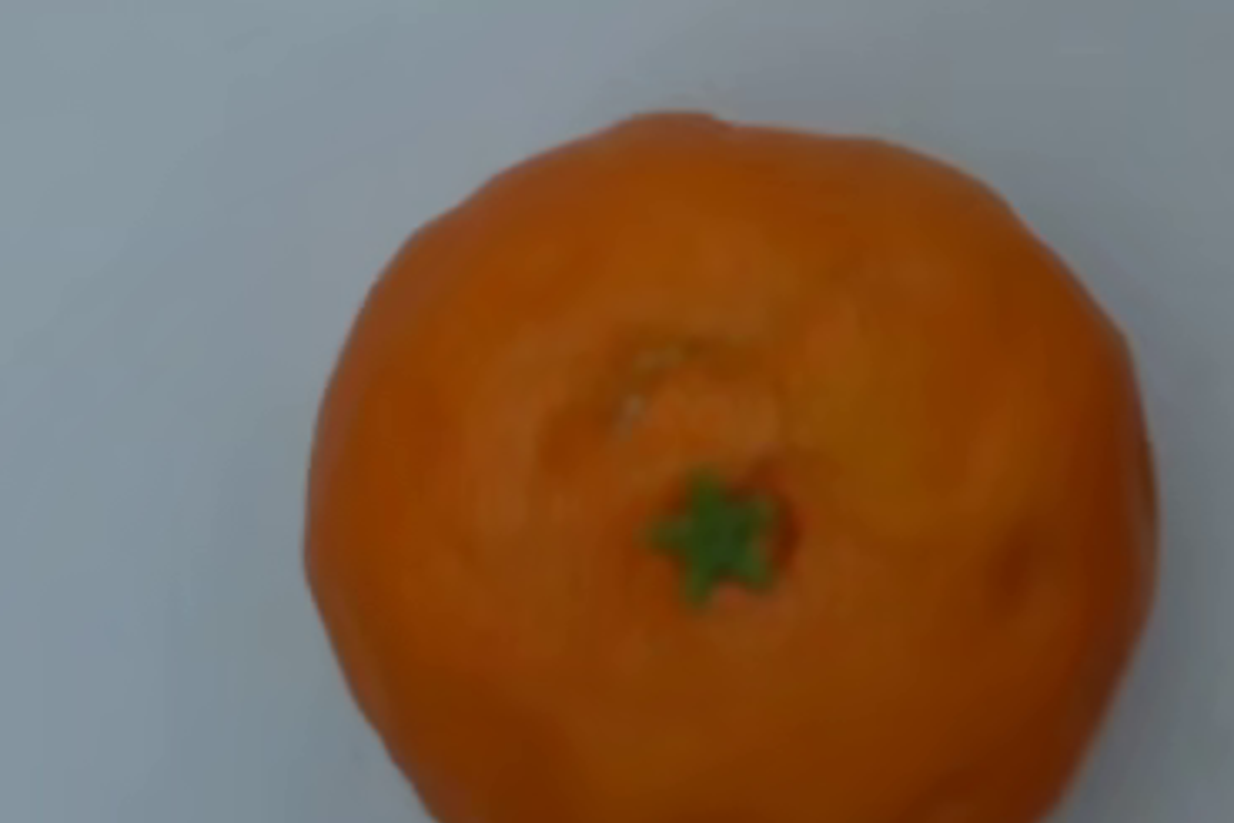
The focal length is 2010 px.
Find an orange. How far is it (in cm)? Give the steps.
Pixel: (730, 516)
Edges: (313, 467), (1151, 589)
Size in the image = √((1151 - 313)² + (589 - 467)²) = 847 px
Physical size ≈ 6.7 cm
Distance from the camera = focal length × physical size / size in the image = 2010 × 6.7 / 847 = 15.9 cm
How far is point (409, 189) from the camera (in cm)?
20.2
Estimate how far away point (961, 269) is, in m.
0.150
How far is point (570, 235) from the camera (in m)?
0.151
